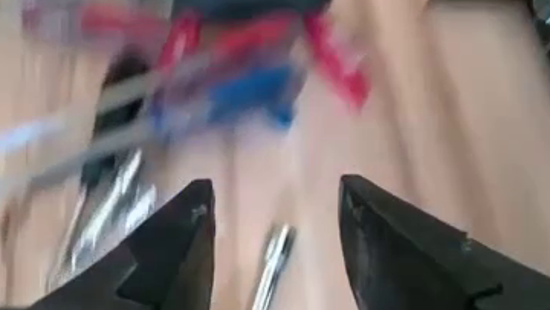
Question: the depth at the spot at (193, 81)? I need it in inches. Number only.
Answer: 11.9

Question: Of the spot at (258, 84) and the spot at (381, 51), which sits deeper in the scene?
Answer: spot at (381, 51)

Question: distance camera the spot at (203, 260)
I need it in inches. Number only.
Answer: 3.4

Question: From the viewpoint of this shot, is the spot at (442, 60) under 40 inches away?
Answer: Yep.

Question: How far off is the spot at (452, 161) from whoever took this picture? I need it in inches. Number only.
Answer: 13.9

Question: Using depth, how far is the spot at (452, 161) from the spot at (193, 81)? I need it in inches. Number only.
Answer: 7.3

Question: Measure the straight-line distance from the spot at (506, 173) to the spot at (203, 260). I need it in inches. Number only.
Answer: 12.6

Question: Say the depth of the spot at (506, 173). I need it in inches. Number only.
Answer: 14.1

